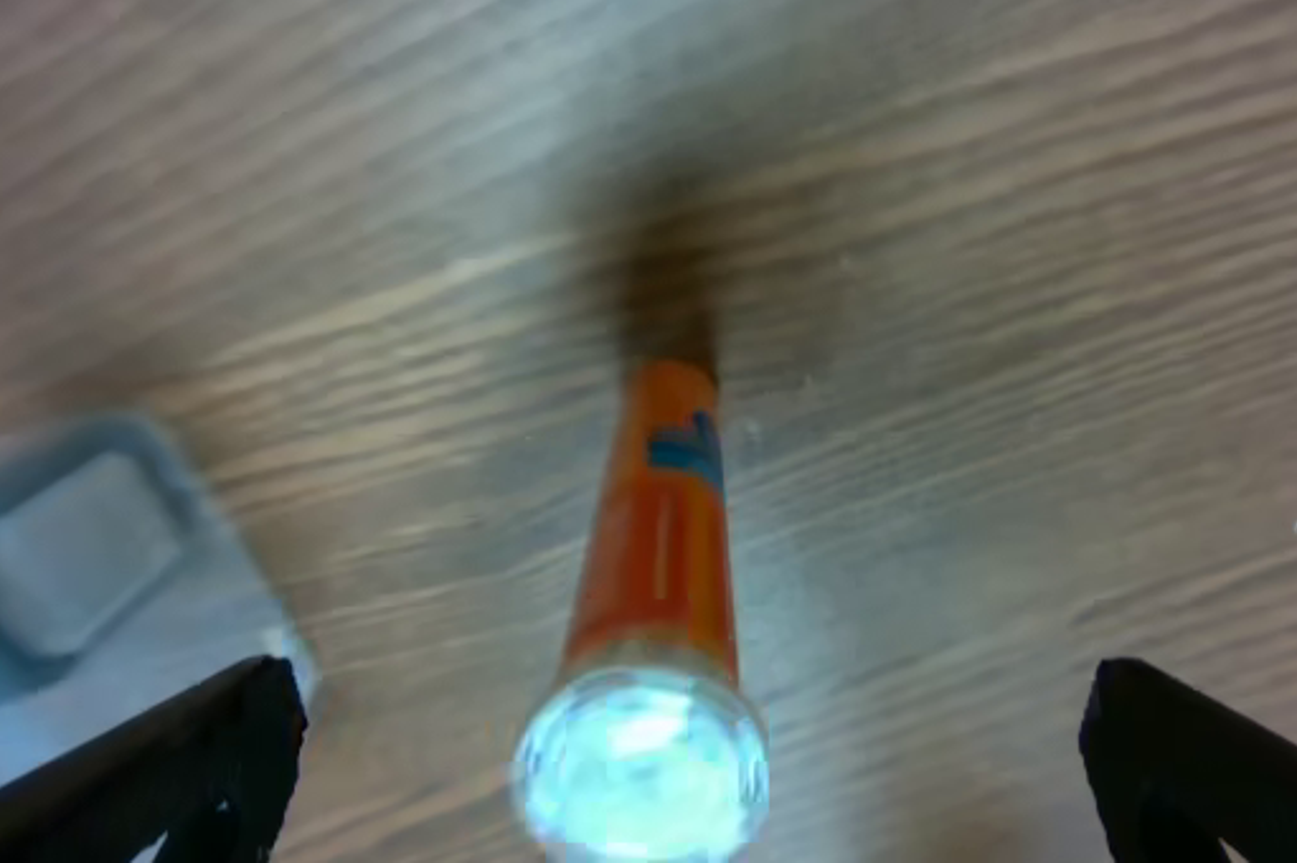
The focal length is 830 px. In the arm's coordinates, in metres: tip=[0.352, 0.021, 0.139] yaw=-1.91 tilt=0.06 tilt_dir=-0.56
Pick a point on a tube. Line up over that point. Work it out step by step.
Tube: pixel (668, 546)
Going straight down, the gripper lands at: (676, 341)
Error right in the picture: about -0.002 m
Error up in the picture: about -0.007 m
Picture right, in the arm's axes = (cos(yaw), sin(yaw)) = (cos(-1.91), sin(-1.91)) = (-0.333, -0.943)
Picture up, in the arm's axes = (-sin(yaw), cos(yaw)) = (0.943, -0.333)
Move = error right * picture right + error up * picture up = -0.002 * (-0.333, -0.943) + (-0.007) * (0.943, -0.333) = (-0.006, 0.004) m
Target = tip + move = (0.352, 0.021) + (-0.006, 0.004) = (0.346, 0.025) m
Distance to move = sqrt((-0.006)^2 + 0.004^2) = 0.007 m
Lined up before the move (within 0.02 m)? 0.007 < 0.02, so yes
